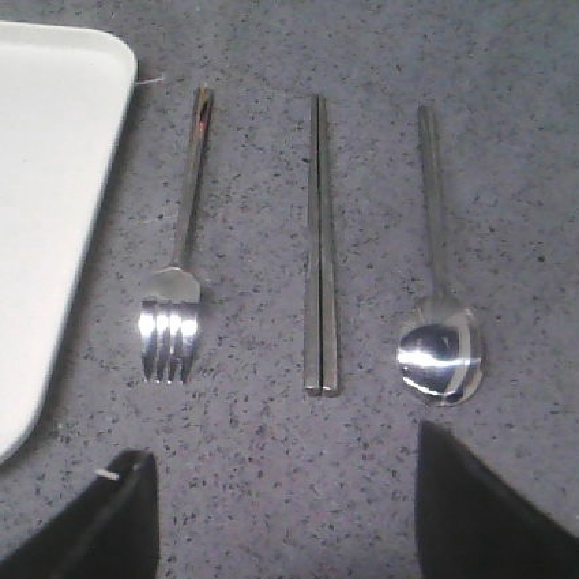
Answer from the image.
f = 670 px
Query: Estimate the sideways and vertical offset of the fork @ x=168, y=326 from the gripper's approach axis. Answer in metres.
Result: left 0.051, down 0.036
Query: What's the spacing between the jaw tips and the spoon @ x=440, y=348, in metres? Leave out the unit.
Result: 0.186
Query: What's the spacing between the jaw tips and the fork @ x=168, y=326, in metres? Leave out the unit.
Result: 0.181
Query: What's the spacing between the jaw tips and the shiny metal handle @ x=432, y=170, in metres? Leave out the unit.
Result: 0.267
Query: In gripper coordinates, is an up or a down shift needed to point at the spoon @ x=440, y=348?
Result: down
